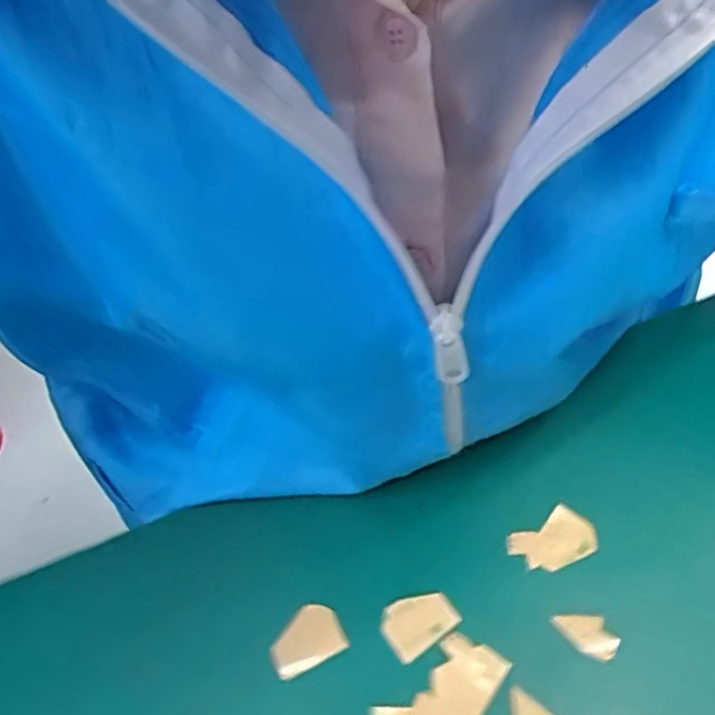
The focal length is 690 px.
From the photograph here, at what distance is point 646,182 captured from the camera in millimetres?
218

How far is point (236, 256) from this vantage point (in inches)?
9.39

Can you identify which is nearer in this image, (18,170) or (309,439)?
(18,170)

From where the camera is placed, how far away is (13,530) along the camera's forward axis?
1237 mm

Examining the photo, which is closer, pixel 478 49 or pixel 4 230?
pixel 478 49

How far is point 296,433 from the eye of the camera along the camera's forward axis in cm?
31.6

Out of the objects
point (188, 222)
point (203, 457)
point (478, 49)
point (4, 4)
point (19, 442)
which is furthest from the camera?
point (19, 442)

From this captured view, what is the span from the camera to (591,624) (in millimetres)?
292

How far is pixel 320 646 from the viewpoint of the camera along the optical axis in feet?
0.994

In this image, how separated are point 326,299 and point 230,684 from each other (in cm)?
21.1

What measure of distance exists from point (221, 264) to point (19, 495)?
116.4cm

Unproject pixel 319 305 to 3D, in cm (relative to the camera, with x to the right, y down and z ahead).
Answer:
(-1.3, -1.9, 24.5)

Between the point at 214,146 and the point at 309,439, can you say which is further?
the point at 309,439

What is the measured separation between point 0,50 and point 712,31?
7.40 inches

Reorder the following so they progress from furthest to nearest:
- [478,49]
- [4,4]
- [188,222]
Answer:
[188,222] > [478,49] > [4,4]

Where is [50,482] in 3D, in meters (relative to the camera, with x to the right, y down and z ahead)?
(-0.547, 0.222, 1.269)

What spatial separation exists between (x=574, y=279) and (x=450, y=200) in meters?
0.050

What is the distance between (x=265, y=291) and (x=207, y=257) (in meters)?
0.023

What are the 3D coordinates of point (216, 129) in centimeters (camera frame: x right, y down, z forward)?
(-4.2, -6.8, 20.6)

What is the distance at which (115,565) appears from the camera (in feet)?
1.134

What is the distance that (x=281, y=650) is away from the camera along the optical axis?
0.994 ft

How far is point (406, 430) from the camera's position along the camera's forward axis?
0.285m
